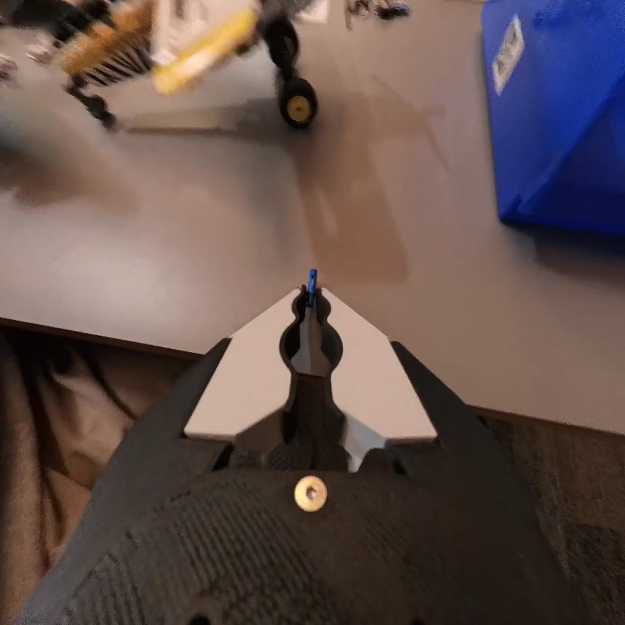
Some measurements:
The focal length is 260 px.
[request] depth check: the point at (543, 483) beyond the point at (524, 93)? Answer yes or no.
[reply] Yes.
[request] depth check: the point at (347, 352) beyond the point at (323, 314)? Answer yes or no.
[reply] No.
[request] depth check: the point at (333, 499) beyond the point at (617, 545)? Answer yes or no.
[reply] No.
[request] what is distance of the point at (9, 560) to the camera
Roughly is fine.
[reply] Approximately 6 in.
